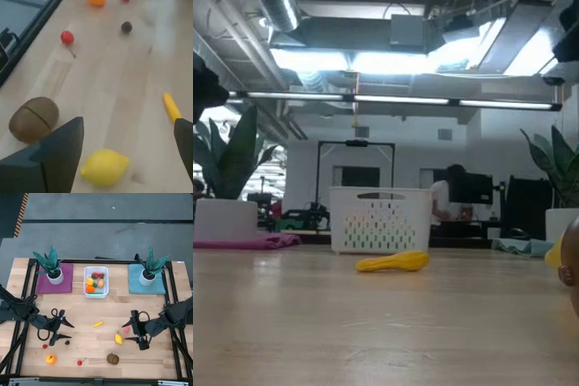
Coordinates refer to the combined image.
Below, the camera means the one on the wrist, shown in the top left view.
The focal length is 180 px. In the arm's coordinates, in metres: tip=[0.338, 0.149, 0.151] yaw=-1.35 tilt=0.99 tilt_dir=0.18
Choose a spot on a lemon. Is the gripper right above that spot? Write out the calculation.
Lemon: pixel (104, 166)
Going straight down, the gripper lands at: (115, 177)
Gap right in the picture ≈ -0.013 m
Gap up in the picture ≈ 0.011 m
Picture right, in the arm's axes = (cos(yaw), sin(yaw)) = (cos(-1.35), sin(-1.35)) = (0.219, -0.976)
Picture up, in the arm's axes = (-sin(yaw), cos(yaw)) = (0.976, 0.219)
Move = gap right × picture right + gap up × picture up = -0.013 × (0.219, -0.976) + 0.011 × (0.976, 0.219) = (0.008, 0.015) m
Goal = tip + move = (0.338, 0.149) + (0.008, 0.015) = (0.346, 0.164) m
Distance to move = √(0.008² + 0.015²) = 0.017 m
Lined up (within 0.02 m)? 0.017 < 0.02, so yes
